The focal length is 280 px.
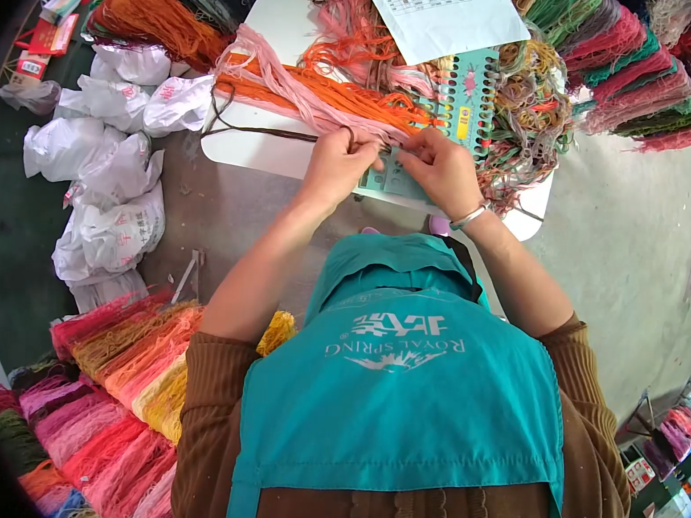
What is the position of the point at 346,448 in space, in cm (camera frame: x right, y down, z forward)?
(-0.2, 11.4, 13.6)

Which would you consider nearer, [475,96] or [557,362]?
[557,362]

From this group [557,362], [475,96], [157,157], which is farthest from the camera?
[157,157]

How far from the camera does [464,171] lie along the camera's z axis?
0.285m

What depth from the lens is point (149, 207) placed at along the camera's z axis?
1.343 m

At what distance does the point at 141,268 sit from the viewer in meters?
1.575

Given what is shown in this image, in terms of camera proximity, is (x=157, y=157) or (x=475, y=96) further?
(x=157, y=157)

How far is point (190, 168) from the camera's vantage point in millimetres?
1452

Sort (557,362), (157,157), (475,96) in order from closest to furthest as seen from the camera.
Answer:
(557,362), (475,96), (157,157)

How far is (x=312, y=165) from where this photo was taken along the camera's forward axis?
303mm

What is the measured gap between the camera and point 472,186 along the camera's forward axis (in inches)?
11.46

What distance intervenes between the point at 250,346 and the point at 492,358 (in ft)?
0.920

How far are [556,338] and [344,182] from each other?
0.315 meters

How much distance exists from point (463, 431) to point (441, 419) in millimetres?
17

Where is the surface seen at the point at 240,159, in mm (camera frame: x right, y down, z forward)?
(-171, -157, 395)

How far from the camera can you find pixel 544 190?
33.2 cm

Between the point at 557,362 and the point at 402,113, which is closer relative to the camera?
the point at 557,362

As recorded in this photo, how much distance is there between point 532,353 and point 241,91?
1.700ft

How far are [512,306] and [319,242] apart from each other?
107.2 centimetres

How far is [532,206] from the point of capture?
336mm

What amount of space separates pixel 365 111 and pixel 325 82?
0.079 m

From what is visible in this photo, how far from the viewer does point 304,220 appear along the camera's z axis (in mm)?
297

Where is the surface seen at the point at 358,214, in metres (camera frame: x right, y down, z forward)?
(0.060, -0.212, 1.292)
